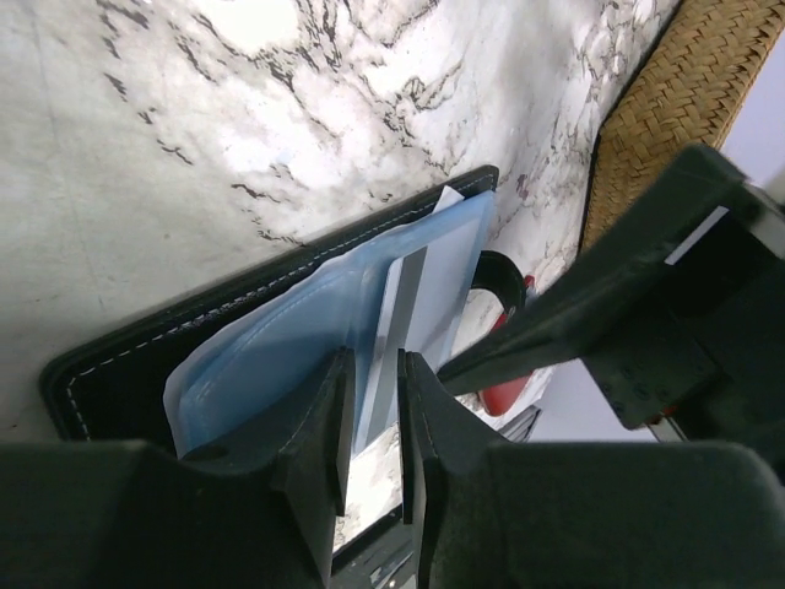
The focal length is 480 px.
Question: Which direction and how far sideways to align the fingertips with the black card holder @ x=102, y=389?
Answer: 0.044 meters to the left

